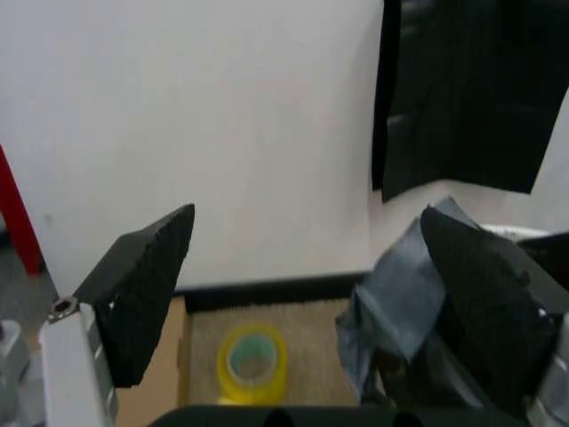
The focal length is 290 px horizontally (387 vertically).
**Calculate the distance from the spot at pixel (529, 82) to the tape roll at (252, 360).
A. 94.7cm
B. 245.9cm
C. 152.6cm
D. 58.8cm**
D.

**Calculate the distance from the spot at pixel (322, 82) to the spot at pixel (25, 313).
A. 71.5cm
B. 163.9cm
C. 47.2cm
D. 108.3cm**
A.

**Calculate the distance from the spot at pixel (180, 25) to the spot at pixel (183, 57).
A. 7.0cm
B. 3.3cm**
B.

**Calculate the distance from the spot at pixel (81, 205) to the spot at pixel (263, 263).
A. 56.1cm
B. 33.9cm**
B.

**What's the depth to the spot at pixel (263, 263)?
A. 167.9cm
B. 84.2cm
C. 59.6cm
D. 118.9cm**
C.

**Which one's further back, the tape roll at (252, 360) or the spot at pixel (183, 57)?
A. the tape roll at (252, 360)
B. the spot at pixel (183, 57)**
A.

